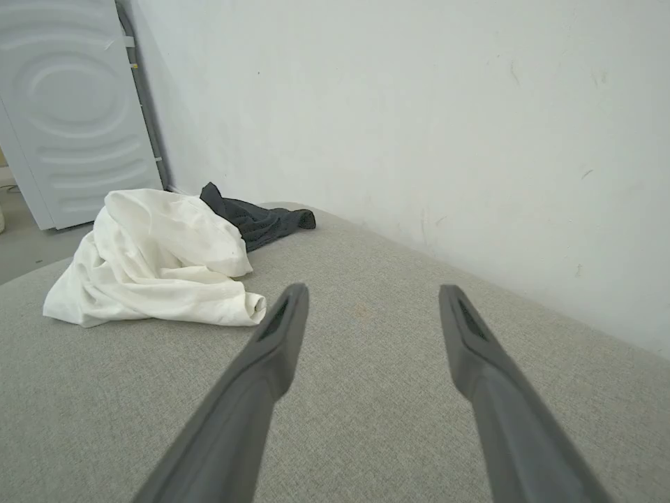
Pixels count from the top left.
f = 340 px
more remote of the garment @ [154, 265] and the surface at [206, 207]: the surface at [206, 207]
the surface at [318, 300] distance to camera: 35 cm
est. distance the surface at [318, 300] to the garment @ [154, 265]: 17 cm
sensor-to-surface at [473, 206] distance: 51 cm
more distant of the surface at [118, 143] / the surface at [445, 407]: the surface at [118, 143]
